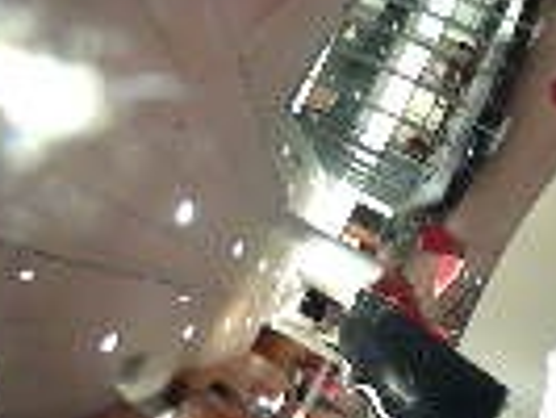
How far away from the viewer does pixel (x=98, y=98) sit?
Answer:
2.15 meters
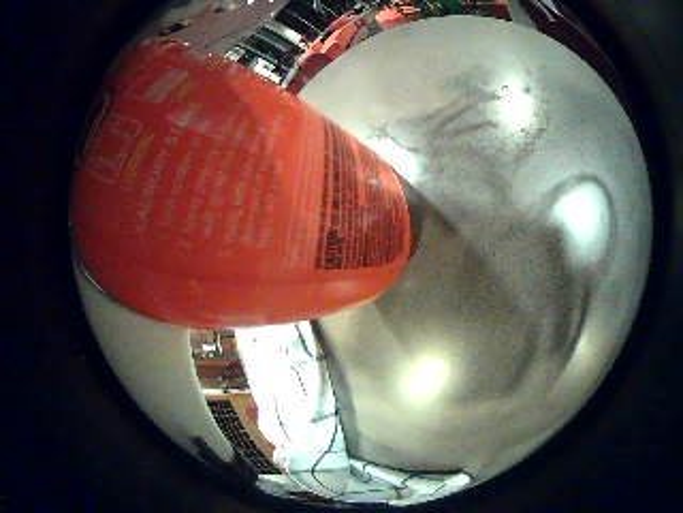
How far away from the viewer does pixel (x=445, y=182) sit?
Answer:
0.08 meters
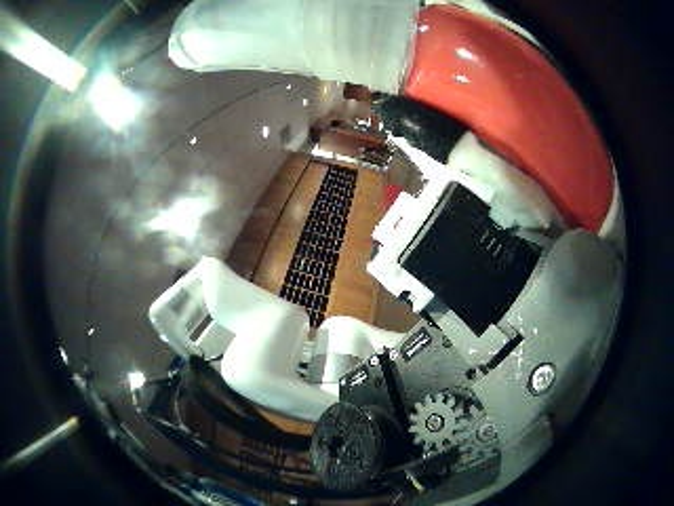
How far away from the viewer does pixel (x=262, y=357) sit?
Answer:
0.15 meters
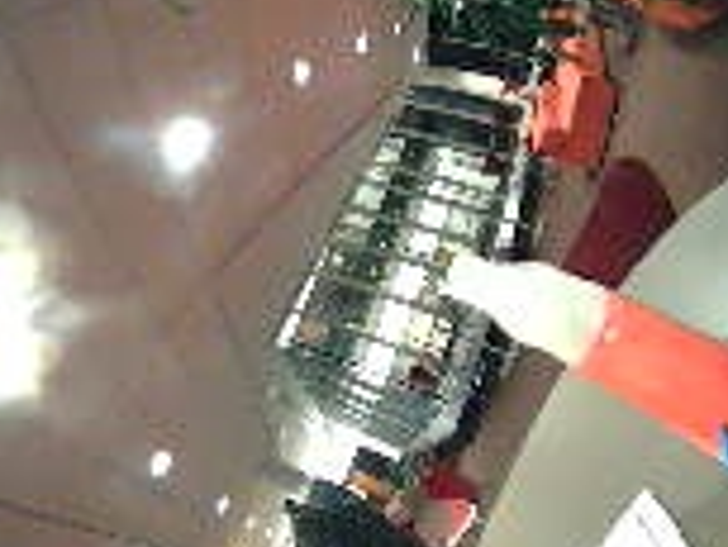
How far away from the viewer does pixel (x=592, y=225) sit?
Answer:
0.86 meters
